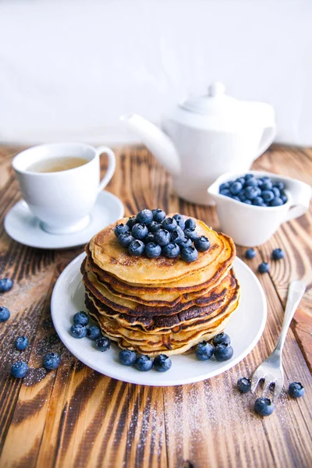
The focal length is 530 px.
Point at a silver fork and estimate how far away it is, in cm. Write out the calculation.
Pixel: (274, 358)
Opposite edges: (264, 392), (299, 281)
Apparent span = sqrt((299 - 264)^2 + (392 - 281)^2) = 116 px
True span: about 10.5 cm
Distance = focal length * true span / apparent span = 530 * 10.5 / 116 = 48.0 cm
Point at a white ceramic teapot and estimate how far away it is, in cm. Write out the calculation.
Pixel: (207, 139)
Opposite edges: (154, 154), (274, 120)
Apparent span = sqrt((274 - 154)^2 + (154 - 120)^2) = 125 px
True span: about 16.2 cm
Distance = focal length * true span / apparent span = 530 * 16.2 / 125 = 68.7 cm
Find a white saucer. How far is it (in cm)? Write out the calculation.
Pixel: (182, 363)
Opposite edges: (55, 329), (261, 334)
Apparent span = sqrt((261 - 55)^2 + (334 - 329)^2) = 206 px
True span: about 18.7 cm
Distance = focal length * true span / apparent span = 530 * 18.7 / 206 = 48.1 cm
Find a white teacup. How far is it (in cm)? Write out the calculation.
Pixel: (62, 186)
Opposite edges: (30, 208), (111, 150)
Apparent span = sqrt((111 - 30)^2 + (208 - 150)^2) = 100 px
True span: about 11.9 cm
Distance = focal length * true span / apparent span = 530 * 11.9 / 100 = 63.1 cm
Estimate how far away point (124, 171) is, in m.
0.875
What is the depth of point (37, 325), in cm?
52.7
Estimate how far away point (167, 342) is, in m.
0.470
